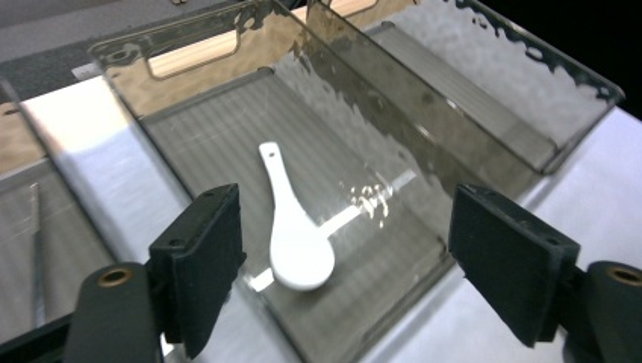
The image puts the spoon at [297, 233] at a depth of 23.5 cm.
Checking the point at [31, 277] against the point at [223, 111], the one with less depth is the point at [31, 277].
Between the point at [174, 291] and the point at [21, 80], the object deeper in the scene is the point at [21, 80].
